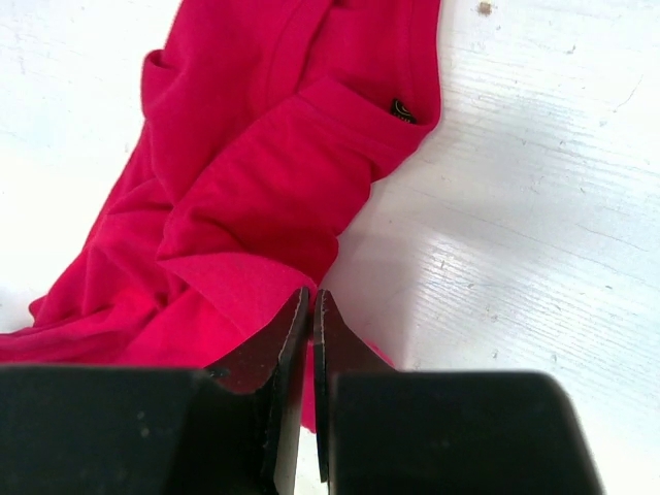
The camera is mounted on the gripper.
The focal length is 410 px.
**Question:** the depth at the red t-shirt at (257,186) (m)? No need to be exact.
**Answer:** Close to 0.22 meters.

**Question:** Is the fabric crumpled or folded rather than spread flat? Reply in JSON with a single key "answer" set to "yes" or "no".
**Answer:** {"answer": "yes"}

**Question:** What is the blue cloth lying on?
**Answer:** The cloth is red, on a white surface.

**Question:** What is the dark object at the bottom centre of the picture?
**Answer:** It is the black gripper, with its two fingers close together.

